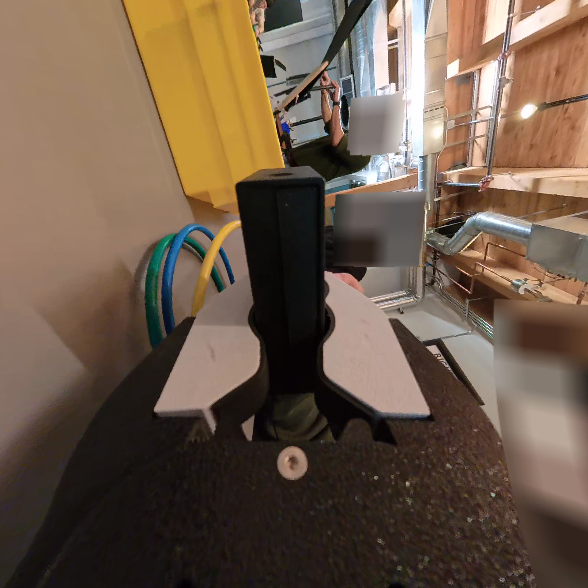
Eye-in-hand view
In three-dimensional space, how far apart are point (377, 7) and the grey table near (63, 190)? Roughly 633.3 cm.
In this photo, does the grey table near (63, 190) lie less than 6 cm from the point the shot was taken from? No.
I need the actual distance from point (353, 290) to the black switch near (281, 254), not the on-screen one. Roughly 4.6 cm.
Relative to the camera, is the yellow bin near (206, 95) farther off than the black switch near (281, 254)? Yes.
How far does point (377, 7) lie from the point of view of this shot? Roughly 408.8 cm.
